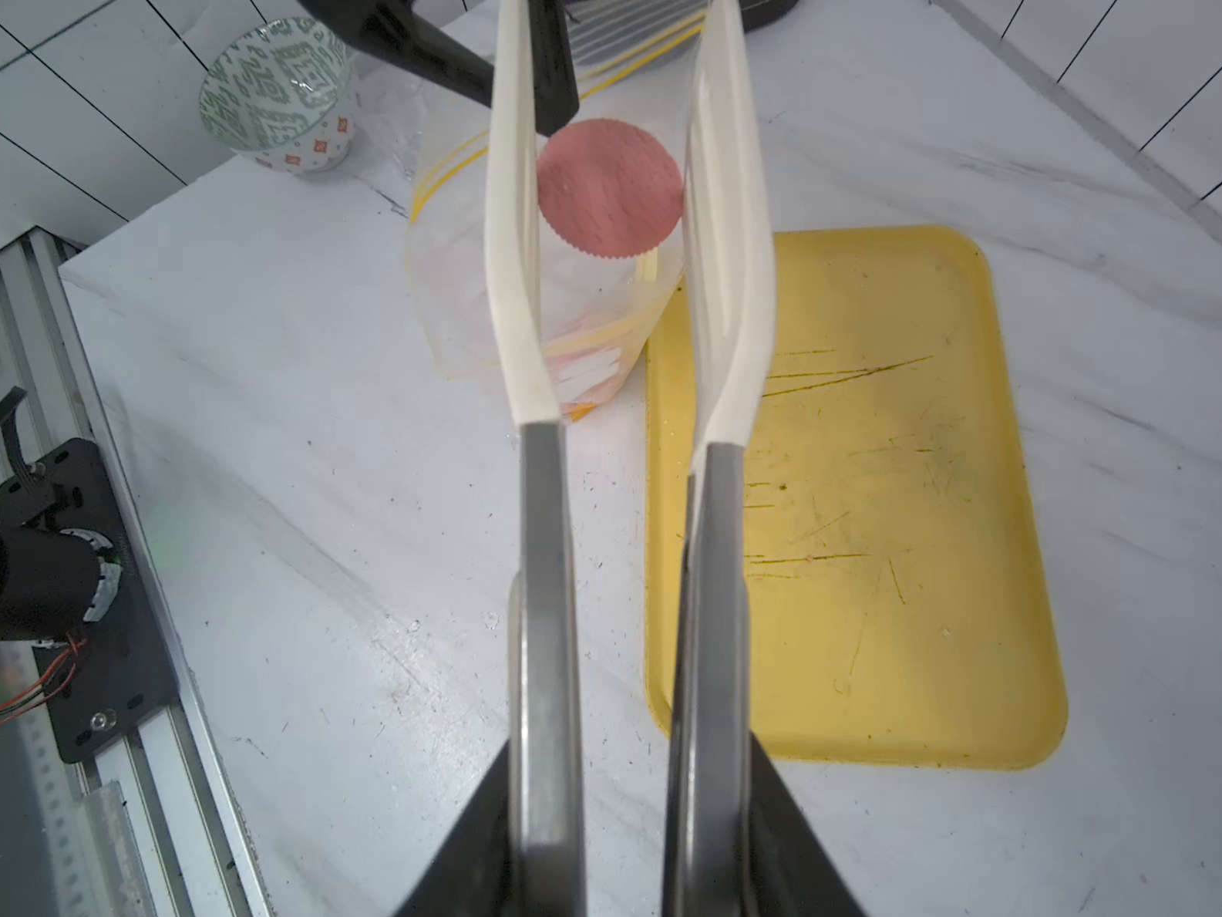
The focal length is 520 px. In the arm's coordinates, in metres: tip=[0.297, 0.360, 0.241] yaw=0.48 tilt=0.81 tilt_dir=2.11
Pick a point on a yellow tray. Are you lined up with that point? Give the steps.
Yellow tray: at (900, 618)
Where the gripper would land if lowered straight down: (633, 759)
Gap right in the image ≈ 0.143 m
Gap up in the image ≈ 0.038 m
Image right, in the arm's axes = (cos(yaw), sin(yaw)) = (cos(0.48), sin(0.48)) = (0.887, 0.462)
Image up, in the arm's axes = (-sin(yaw), cos(yaw)) = (-0.462, 0.887)
Move = gap right * image right + gap up * image up = 0.143 * (0.887, 0.462) + 0.038 * (-0.462, 0.887) = (0.109, 0.100) m
New position = tip + move = (0.297, 0.360) + (0.109, 0.100) = (0.406, 0.460) m
Distance to move = sqrt(0.109^2 + 0.100^2) = 0.148 m
Lined up (within 0.02 m)? 0.148 >= 0.02, so no
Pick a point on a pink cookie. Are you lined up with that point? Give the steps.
Pink cookie: at (628, 223)
Where the gripper would land if lowered straight down: (633, 759)
Gap right in the image ≈ -0.002 m
Gap up in the image ≈ 0.114 m
Image right, in the arm's axes = (cos(yaw), sin(yaw)) = (cos(0.48), sin(0.48)) = (0.887, 0.462)
Image up, in the arm's axes = (-sin(yaw), cos(yaw)) = (-0.462, 0.887)
Move = gap right * image right + gap up * image up = -0.002 * (0.887, 0.462) + 0.114 * (-0.462, 0.887) = (-0.054, 0.100) m
New position = tip + move = (0.297, 0.360) + (-0.054, 0.100) = (0.243, 0.460) m
Distance to move = sqrt((-0.054)^2 + 0.100^2) = 0.114 m
Lined up (within 0.02 m)? 0.114 >= 0.02, so no
